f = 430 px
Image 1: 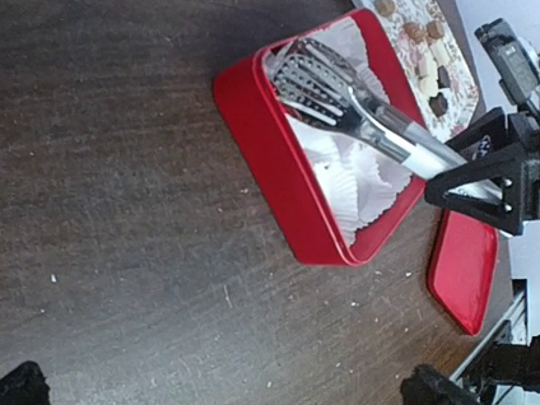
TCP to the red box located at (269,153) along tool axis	0.231 m
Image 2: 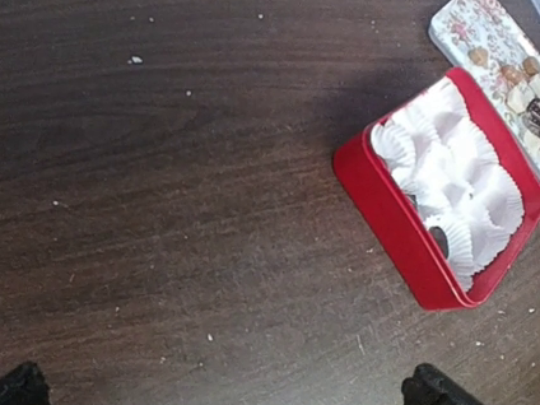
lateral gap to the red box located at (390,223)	0.137 m right
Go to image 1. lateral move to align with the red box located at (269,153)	0.031 m right
